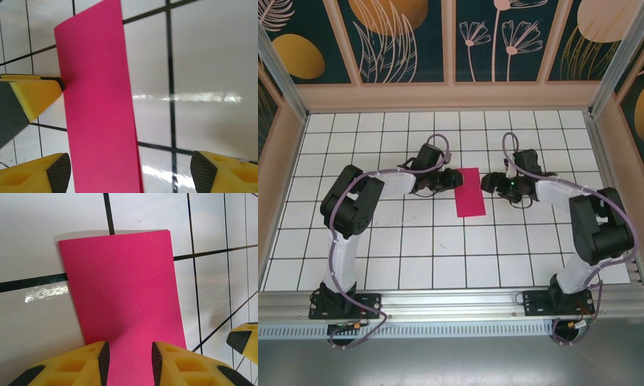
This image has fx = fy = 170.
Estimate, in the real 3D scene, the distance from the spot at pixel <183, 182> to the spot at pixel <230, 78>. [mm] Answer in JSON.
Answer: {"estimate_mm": 78}
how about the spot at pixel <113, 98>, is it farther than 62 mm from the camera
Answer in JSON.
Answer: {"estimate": true}
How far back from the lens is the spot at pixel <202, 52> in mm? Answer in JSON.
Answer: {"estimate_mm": 104}
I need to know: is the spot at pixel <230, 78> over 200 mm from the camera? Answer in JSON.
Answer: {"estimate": false}
